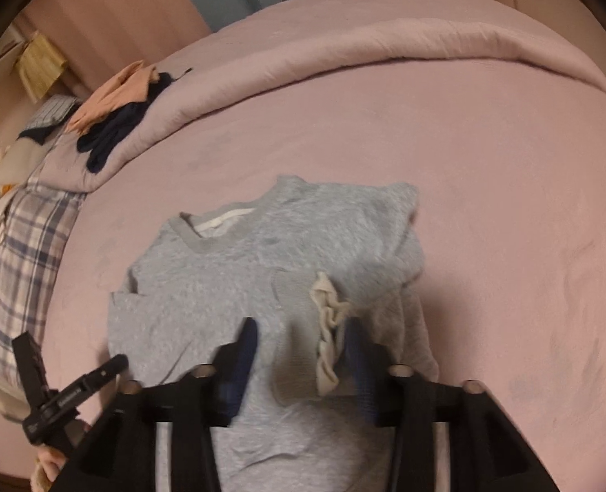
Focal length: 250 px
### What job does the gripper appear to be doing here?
It seems to be folding a piece of clothing on a bed.

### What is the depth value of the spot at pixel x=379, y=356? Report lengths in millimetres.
85

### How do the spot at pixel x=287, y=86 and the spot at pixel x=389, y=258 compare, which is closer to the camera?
spot at pixel x=389, y=258

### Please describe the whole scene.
A partly folded grey top lies on a pink bed cover, with black gripper fingers reaching over it. Another black gripper is at the lower left, near some plaid fabric. Orange and dark clothes are piled toward the upper left.

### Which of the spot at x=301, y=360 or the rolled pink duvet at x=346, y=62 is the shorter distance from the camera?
spot at x=301, y=360

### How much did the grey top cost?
I can't tell its price from a photo.

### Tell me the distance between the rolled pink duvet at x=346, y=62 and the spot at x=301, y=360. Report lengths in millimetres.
436

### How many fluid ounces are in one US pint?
There are 16 US fluid ounces in one US pint.

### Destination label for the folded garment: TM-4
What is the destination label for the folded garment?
TM-4

